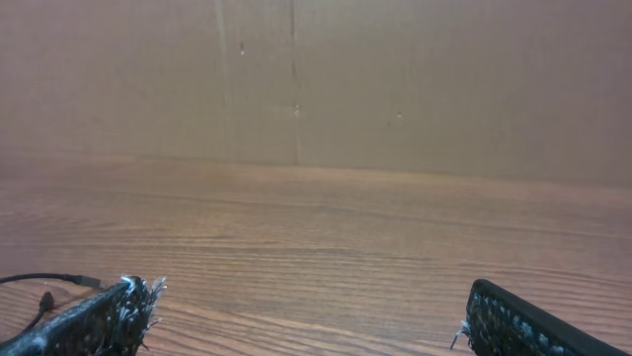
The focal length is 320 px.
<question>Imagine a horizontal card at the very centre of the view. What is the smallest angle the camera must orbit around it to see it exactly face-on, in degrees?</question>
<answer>65</answer>
